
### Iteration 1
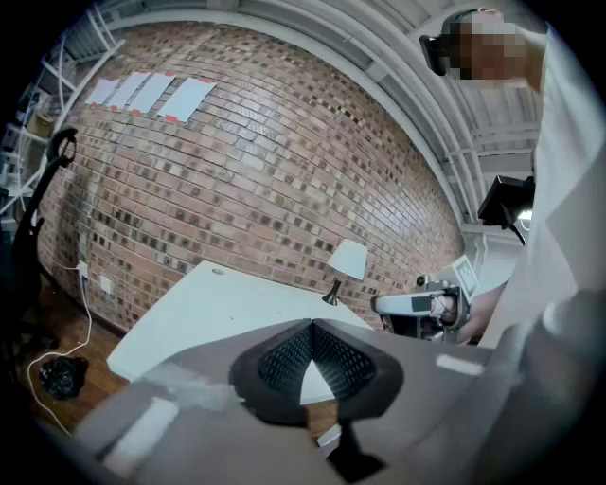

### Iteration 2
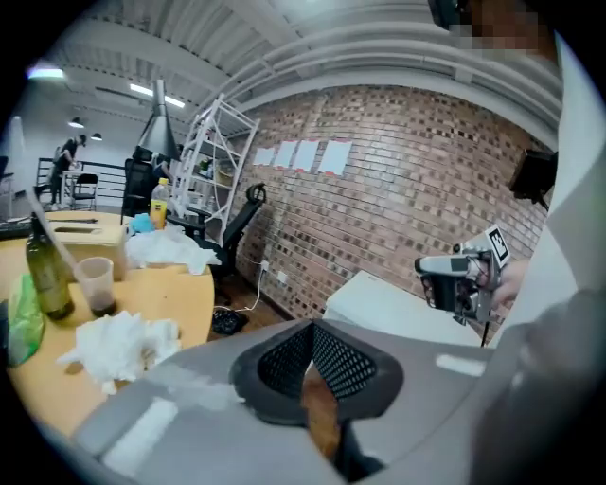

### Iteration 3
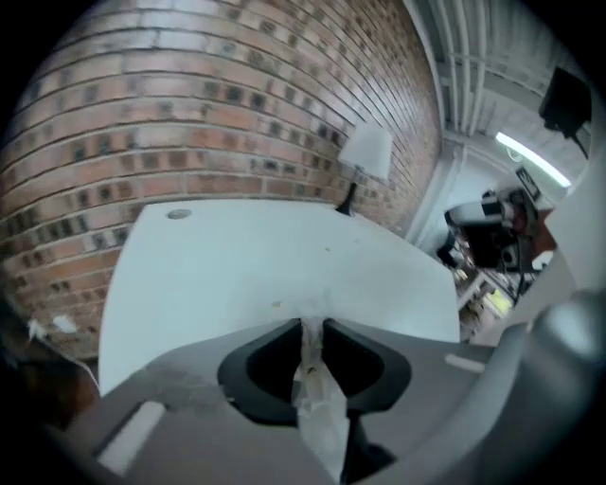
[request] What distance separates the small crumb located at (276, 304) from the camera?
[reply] About 15.8 cm.
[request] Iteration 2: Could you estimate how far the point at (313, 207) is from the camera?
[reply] About 114.0 cm.
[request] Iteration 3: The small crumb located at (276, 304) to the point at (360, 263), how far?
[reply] About 19.1 cm.
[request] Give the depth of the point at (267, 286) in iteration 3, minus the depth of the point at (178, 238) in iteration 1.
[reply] -37.6 cm.
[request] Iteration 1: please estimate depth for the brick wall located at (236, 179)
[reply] About 61.6 cm.
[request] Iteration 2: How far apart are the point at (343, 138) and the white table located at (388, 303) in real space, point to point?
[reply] About 122.7 cm.
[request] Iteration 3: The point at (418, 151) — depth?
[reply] About 114.9 cm.
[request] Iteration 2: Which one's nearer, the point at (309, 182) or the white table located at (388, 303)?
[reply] The white table located at (388, 303).
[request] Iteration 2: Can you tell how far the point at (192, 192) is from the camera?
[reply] About 144.4 cm.
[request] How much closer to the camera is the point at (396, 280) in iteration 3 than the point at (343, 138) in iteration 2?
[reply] 73.8 cm.
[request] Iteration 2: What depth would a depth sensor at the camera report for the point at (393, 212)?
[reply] About 84.7 cm.
